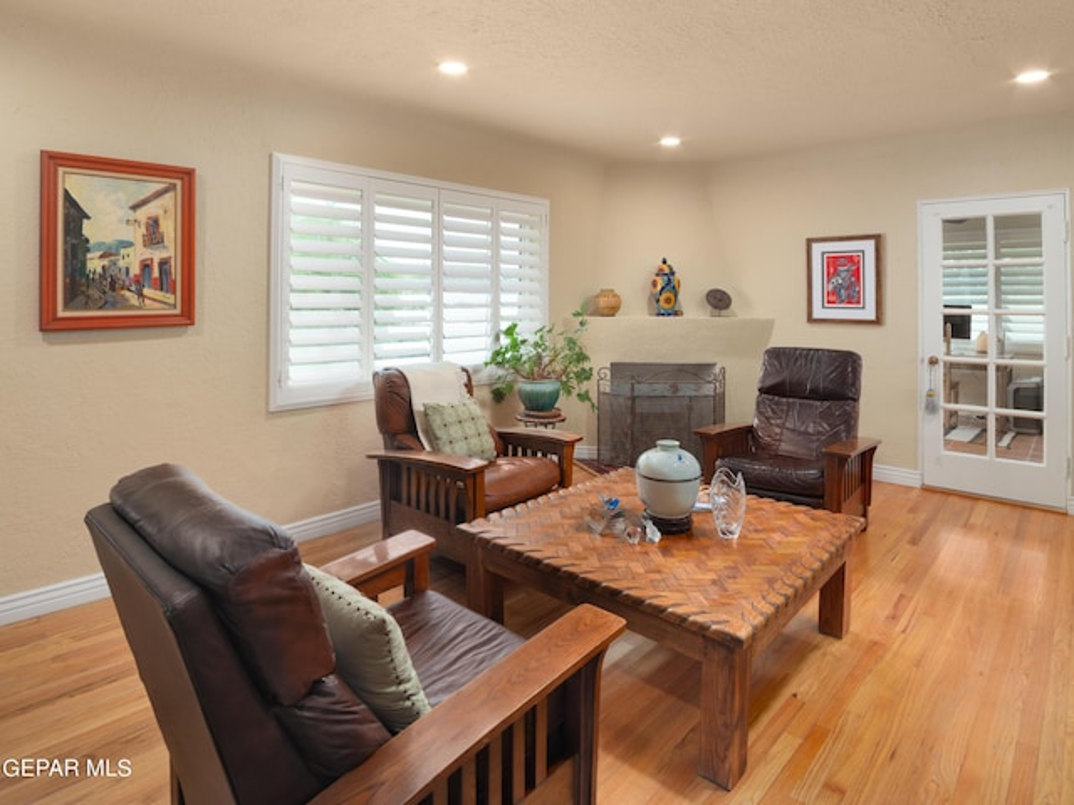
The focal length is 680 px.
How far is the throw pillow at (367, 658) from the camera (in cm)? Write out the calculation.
Endpoints: (332, 575), (395, 733)
Real size: about 30.5 cm
Apparent size = sqrt((395 - 332)^2 + (733 - 575)^2) = 170 px
Distance from the camera = focal length * real size / apparent size = 680 * 30.5 / 170 = 122.0 cm
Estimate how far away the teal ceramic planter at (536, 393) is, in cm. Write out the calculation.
Endpoints: (517, 394), (560, 394)
Real size: about 29.3 cm
Apparent size = 560 - 517 = 43 px
Distance from the camera = focal length * real size / apparent size = 680 * 29.3 / 43 = 463.3 cm
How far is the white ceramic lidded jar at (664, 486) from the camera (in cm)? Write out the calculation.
Endpoints: (668, 439), (668, 534)
Real size: about 34.3 cm
Apparent size = 534 - 439 = 95 px
Distance from the camera = focal length * real size / apparent size = 680 * 34.3 / 95 = 245.5 cm
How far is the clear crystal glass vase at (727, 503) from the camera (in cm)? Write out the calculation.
Endpoints: (727, 467), (727, 539)
Real size: about 26.0 cm
Apparent size = 539 - 467 = 72 px
Distance from the camera = focal length * real size / apparent size = 680 * 26.0 / 72 = 245.6 cm
